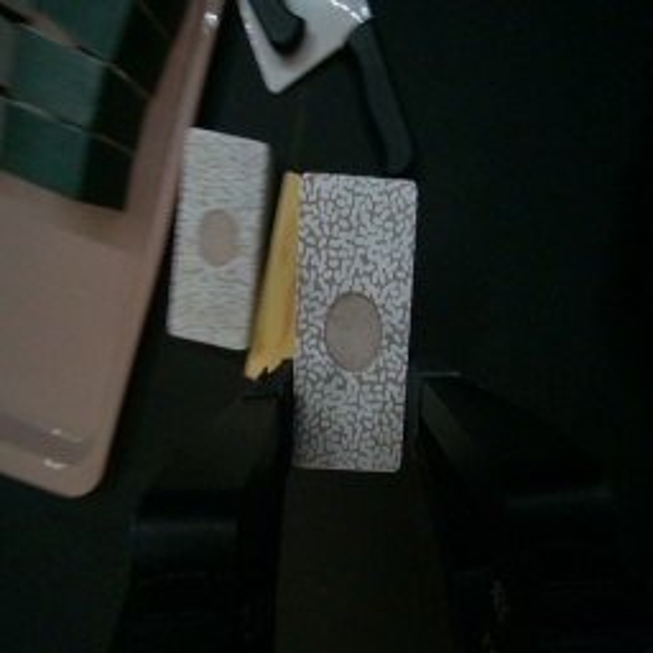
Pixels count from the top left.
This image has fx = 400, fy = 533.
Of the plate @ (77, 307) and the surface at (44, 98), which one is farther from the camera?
the plate @ (77, 307)
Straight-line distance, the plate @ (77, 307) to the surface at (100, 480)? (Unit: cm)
6.8 centimeters
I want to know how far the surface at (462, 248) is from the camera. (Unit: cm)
19.3 centimeters
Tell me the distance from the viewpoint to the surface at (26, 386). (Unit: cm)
20.0 centimeters
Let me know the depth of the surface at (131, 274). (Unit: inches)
7.6 inches
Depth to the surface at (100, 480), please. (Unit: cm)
20.7 centimeters
